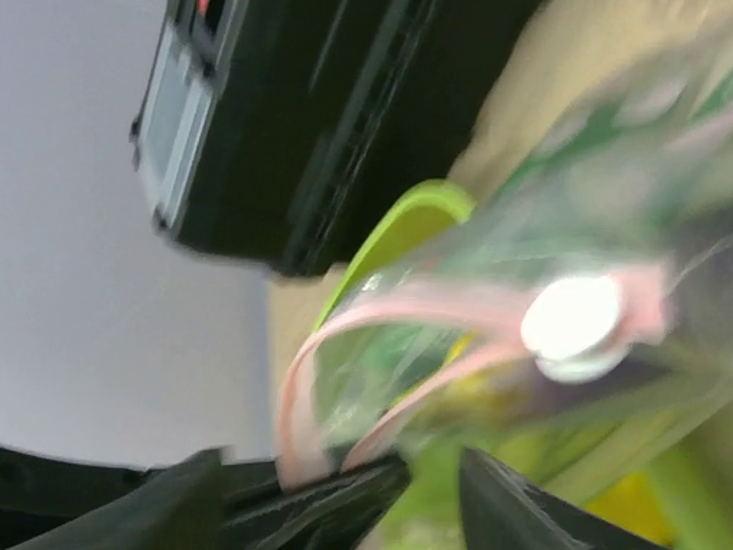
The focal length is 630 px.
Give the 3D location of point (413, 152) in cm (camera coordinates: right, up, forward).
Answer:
(3.4, 9.0, 47.1)

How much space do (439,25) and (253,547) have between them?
341mm

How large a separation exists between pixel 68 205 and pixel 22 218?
5.0 centimetres

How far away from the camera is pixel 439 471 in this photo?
0.200 metres

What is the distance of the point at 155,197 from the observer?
1.587ft

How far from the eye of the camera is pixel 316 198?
454mm

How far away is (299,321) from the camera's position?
72.0cm

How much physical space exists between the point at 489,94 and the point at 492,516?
0.424 m

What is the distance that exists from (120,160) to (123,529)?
0.719 meters

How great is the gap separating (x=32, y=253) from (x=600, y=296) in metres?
0.678

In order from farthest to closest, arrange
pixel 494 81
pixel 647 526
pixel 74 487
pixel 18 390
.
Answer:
pixel 18 390 → pixel 494 81 → pixel 647 526 → pixel 74 487

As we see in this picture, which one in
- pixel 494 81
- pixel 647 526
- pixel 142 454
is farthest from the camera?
pixel 142 454

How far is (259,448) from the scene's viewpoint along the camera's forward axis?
760mm

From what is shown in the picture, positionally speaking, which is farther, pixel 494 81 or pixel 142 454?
pixel 142 454

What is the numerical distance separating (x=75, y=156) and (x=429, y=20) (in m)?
0.490

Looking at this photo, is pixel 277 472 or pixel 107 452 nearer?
pixel 277 472

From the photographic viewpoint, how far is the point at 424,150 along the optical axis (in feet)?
1.568

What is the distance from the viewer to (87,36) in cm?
74.6

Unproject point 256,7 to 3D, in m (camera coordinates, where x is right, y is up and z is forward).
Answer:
(-0.064, 0.154, 0.368)

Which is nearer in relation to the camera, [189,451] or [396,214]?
[396,214]

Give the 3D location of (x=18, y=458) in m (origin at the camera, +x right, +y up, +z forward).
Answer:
(-0.081, -0.043, 0.141)

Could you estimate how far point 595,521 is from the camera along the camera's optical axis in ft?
0.313

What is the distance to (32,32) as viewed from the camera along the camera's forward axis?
2.331 feet
